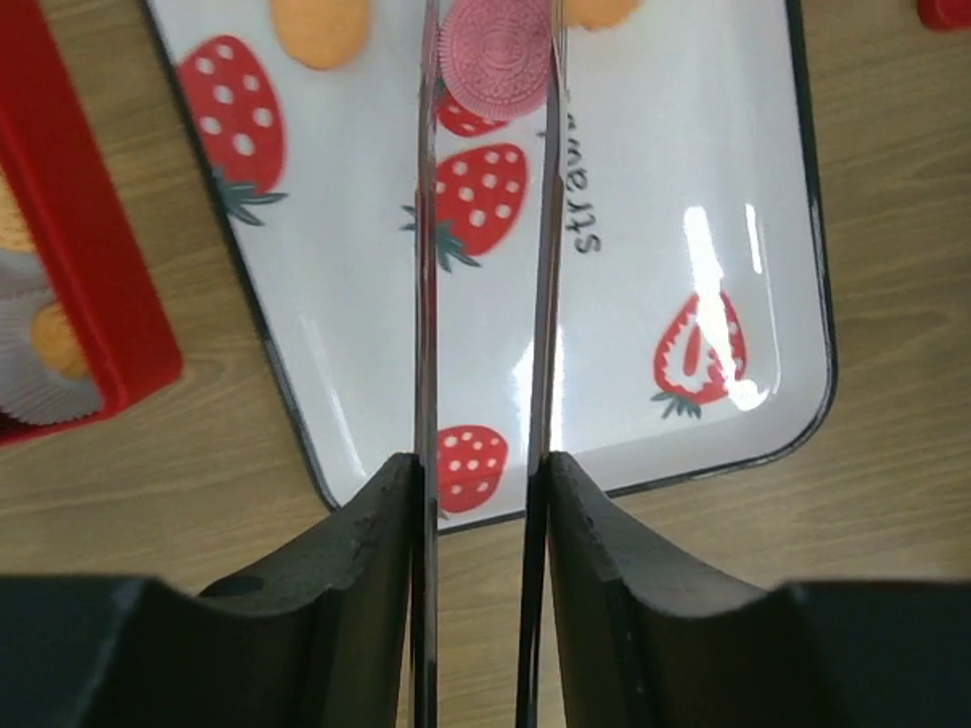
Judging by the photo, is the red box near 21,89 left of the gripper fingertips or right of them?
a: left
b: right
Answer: a
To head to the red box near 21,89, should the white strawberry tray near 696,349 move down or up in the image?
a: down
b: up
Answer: b
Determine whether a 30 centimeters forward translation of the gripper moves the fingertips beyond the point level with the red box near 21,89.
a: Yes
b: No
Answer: a
